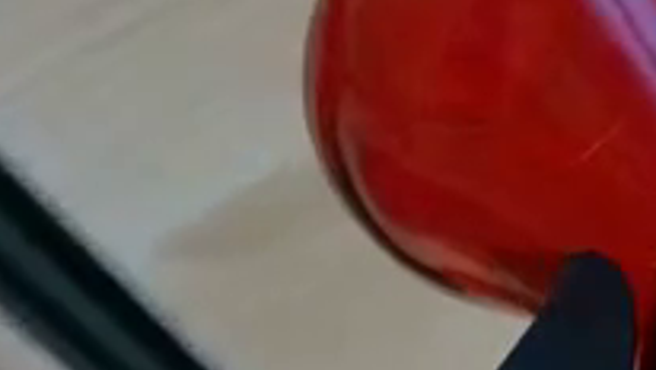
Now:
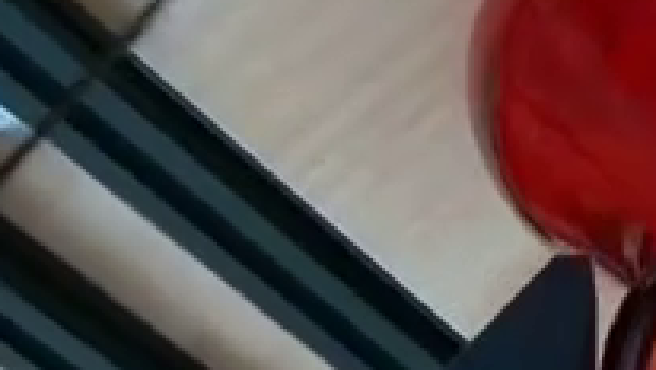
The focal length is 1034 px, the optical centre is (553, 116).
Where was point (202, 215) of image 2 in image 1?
out of view
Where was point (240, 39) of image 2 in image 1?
out of view
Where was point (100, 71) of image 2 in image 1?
out of view
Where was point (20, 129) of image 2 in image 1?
out of view
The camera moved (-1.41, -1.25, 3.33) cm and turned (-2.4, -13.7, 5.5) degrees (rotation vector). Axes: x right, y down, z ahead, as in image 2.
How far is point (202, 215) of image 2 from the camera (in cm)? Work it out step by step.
Same point in image 1: out of view, so can't triangulate
Depth: about 23.5 cm
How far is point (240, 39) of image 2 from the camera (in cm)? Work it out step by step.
Same point in image 1: out of view, so can't triangulate
Depth: about 19.7 cm
